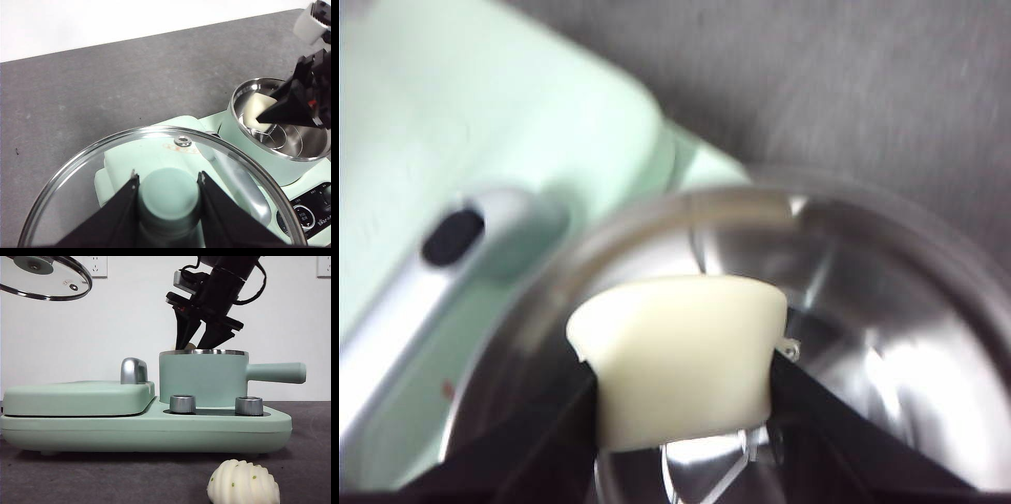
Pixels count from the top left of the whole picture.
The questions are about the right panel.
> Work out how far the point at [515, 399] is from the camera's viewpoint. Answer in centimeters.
13.8 cm.
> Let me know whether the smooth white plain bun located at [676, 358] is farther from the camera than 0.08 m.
Yes.
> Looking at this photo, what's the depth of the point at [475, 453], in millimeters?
76 mm.
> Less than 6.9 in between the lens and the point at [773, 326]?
Yes.
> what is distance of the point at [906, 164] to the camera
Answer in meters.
0.259 m.
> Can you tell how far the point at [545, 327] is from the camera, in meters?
0.136 m.
